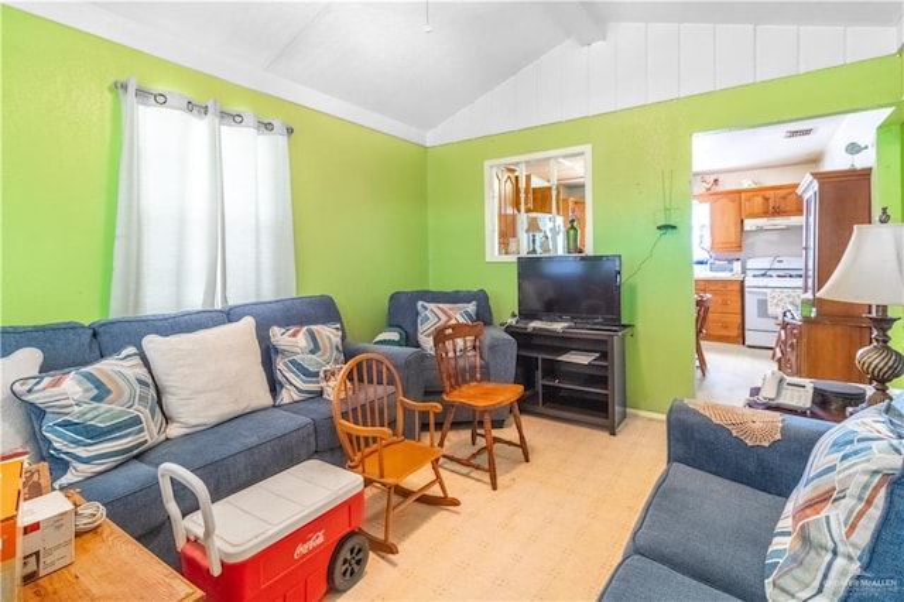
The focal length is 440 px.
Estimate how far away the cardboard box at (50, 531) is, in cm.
99.1
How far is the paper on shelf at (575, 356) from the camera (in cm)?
336.5
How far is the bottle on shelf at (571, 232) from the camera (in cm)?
374.4
